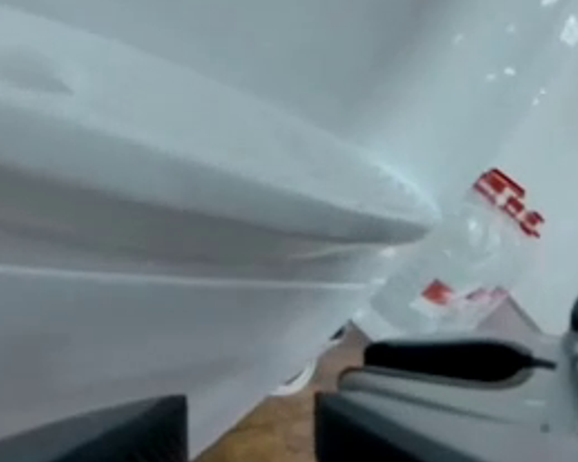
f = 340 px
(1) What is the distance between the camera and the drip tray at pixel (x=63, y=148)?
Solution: 4.9 cm
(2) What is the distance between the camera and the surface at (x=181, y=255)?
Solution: 9.9 cm
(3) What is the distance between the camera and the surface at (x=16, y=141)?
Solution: 4.4 cm
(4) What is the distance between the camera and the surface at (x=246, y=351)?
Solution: 16.6 cm
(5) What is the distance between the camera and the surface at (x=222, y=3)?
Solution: 8.6 cm
